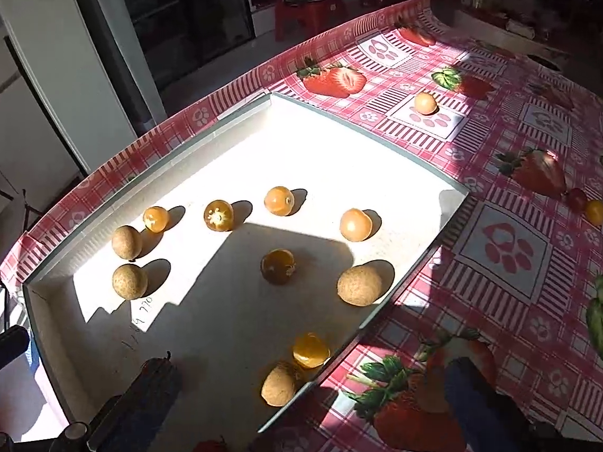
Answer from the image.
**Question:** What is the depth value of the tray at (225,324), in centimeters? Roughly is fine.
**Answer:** Roughly 20 cm.

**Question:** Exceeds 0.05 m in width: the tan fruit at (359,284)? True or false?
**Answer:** False.

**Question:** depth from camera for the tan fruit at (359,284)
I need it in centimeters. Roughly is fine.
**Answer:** Roughly 18 cm.

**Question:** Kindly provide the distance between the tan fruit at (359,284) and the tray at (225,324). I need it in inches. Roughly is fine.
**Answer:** Roughly 3 in.

